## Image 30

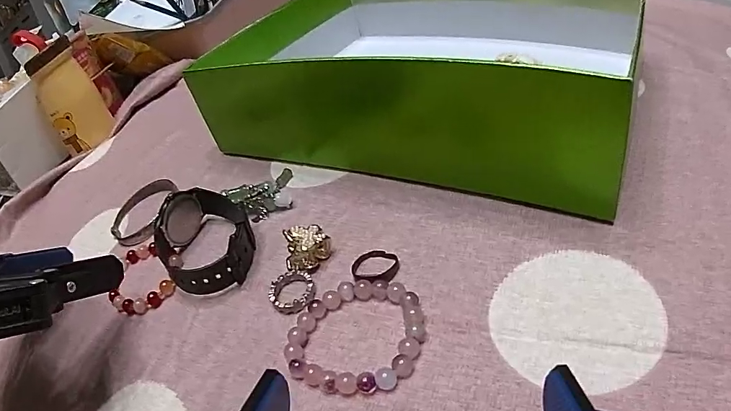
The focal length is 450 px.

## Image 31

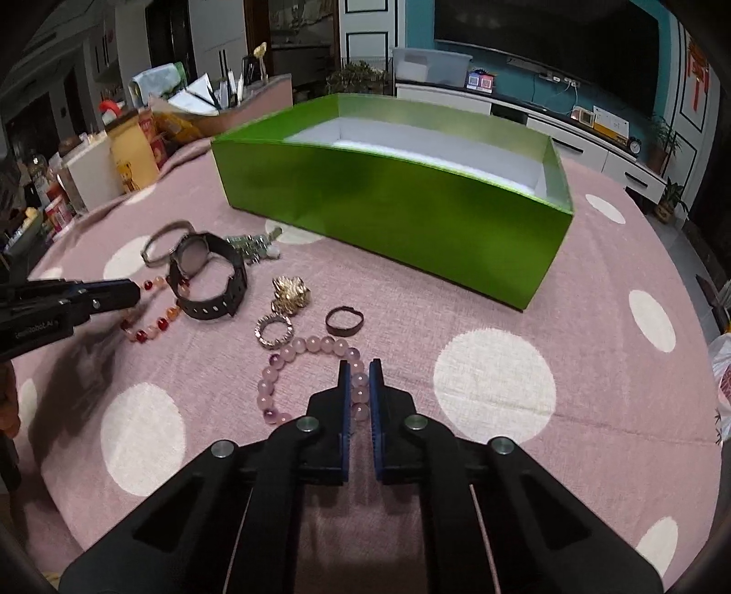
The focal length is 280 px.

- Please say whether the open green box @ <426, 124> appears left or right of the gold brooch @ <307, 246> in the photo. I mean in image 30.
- right
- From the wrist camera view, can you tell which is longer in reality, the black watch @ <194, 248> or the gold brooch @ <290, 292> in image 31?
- the black watch
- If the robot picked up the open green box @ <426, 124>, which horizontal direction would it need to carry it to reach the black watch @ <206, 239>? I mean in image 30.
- left
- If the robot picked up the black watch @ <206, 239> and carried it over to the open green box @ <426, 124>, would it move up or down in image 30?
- up
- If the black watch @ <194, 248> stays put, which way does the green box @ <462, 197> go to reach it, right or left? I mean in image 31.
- left
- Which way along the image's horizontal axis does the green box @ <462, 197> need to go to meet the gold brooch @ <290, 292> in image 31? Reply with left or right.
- left
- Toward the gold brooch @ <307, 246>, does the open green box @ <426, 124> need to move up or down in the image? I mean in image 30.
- down
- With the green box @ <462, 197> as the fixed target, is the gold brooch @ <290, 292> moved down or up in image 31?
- up
